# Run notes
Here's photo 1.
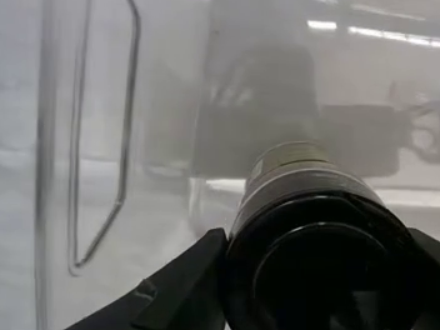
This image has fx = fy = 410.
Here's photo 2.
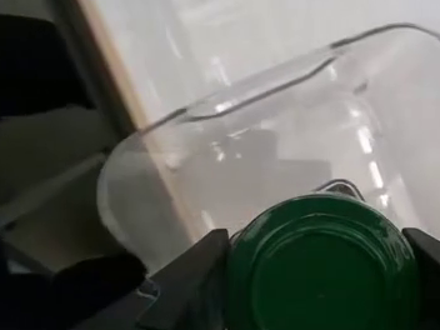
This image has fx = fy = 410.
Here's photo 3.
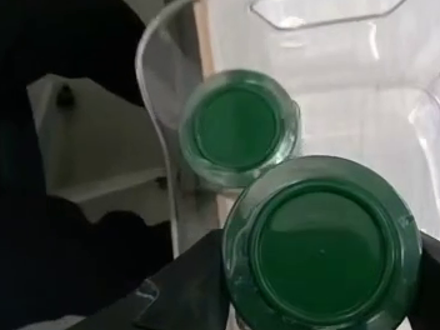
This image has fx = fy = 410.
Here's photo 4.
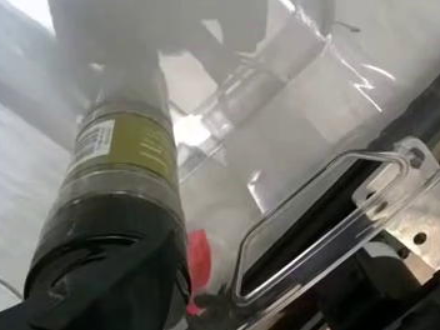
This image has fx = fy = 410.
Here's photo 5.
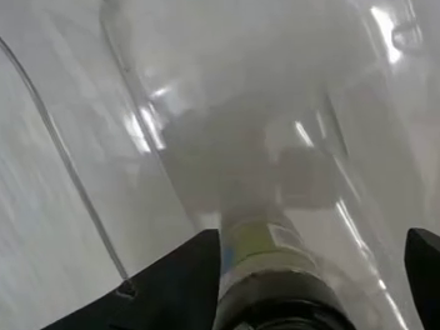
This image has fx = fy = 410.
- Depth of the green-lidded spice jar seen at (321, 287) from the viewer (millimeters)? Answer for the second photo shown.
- Around 84 millimeters.
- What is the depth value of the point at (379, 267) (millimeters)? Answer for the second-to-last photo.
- It's roughly 194 millimeters from the lens.
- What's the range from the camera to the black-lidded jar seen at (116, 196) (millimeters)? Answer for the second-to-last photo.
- Around 129 millimeters.
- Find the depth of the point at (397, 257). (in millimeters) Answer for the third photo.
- The camera is 79 millimeters from the point at (397, 257).
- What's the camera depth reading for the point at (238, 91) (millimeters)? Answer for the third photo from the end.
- It's about 143 millimeters away.
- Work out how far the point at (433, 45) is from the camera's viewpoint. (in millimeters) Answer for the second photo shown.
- The camera is 272 millimeters from the point at (433, 45).
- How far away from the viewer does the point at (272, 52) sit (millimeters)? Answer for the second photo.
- That's 278 millimeters.
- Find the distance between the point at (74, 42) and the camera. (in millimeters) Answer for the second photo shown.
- 291 millimeters.
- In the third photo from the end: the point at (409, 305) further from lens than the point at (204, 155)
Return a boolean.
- False
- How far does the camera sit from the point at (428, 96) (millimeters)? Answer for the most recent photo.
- Approximately 204 millimeters.
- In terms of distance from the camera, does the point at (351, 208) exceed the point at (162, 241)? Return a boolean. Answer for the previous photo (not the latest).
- True
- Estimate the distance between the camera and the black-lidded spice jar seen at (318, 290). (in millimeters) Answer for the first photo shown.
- I'd estimate 90 millimeters.
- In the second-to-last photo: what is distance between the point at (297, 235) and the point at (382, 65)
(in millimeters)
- I get 114 millimeters.
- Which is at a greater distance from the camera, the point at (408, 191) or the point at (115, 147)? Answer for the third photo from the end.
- Probably the point at (115, 147).
